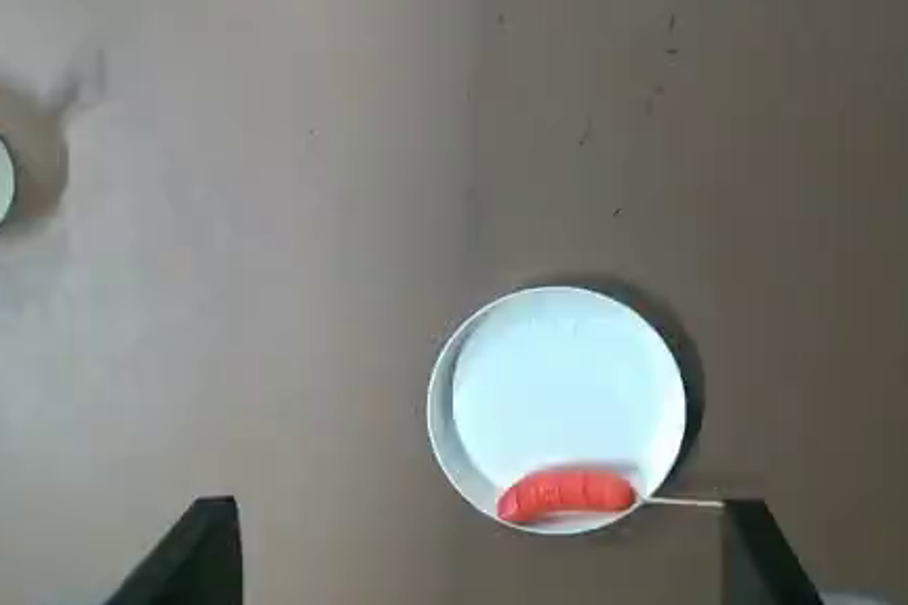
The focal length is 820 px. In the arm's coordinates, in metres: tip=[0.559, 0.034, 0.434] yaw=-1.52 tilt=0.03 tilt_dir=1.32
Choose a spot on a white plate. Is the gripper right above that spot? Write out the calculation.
White plate: at (555, 376)
Going straight down, the gripper lands at: (538, 232)
Gap right in the picture ≈ 0.011 m
Gap up in the picture ≈ -0.105 m
Picture right, in the arm's axes = (cos(yaw), sin(yaw)) = (cos(-1.52), sin(-1.52)) = (0.051, -0.999)
Picture up, in the arm's axes = (-sin(yaw), cos(yaw)) = (0.999, 0.051)
Move = gap right * picture right + gap up * picture up = 0.011 * (0.051, -0.999) + (-0.105) * (0.999, 0.051) = (-0.104, -0.016) m
Goal = tip + move = (0.559, 0.034) + (-0.104, -0.016) = (0.455, 0.018) m
Distance to move = sqrt((-0.104)^2 + (-0.016)^2) = 0.105 m
Lined up (within 0.02 m)? 0.105 >= 0.02, so no
